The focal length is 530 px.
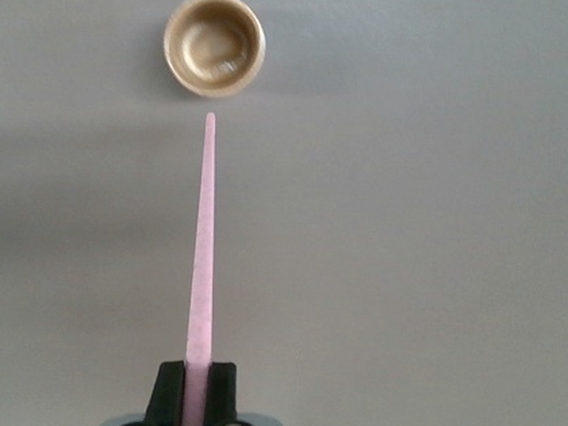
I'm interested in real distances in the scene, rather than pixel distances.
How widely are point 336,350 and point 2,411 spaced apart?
1.393 feet

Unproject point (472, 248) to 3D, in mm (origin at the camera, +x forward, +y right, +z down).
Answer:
(629, 216, 40)

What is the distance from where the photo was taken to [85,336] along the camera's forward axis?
0.610 m

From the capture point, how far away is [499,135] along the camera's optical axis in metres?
0.592

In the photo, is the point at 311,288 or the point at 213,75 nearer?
the point at 213,75

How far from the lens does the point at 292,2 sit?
0.527 m

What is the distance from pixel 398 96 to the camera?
56.8 cm

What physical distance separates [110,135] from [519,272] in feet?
1.628

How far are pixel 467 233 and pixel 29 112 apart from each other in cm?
50.4

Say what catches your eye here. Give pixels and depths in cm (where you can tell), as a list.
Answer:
- orange-brown cup (215, 45): 52.5 cm
- chopstick (200, 252)

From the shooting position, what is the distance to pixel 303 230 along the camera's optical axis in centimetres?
60.0

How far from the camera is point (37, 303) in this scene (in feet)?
1.939

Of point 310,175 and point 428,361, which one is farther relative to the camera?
point 428,361

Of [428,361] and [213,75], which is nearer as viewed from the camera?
[213,75]

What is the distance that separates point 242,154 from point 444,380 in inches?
15.02

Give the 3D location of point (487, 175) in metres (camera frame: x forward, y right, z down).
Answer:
(0.604, 0.224, -0.043)

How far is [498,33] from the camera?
0.560m

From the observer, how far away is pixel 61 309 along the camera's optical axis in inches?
23.47
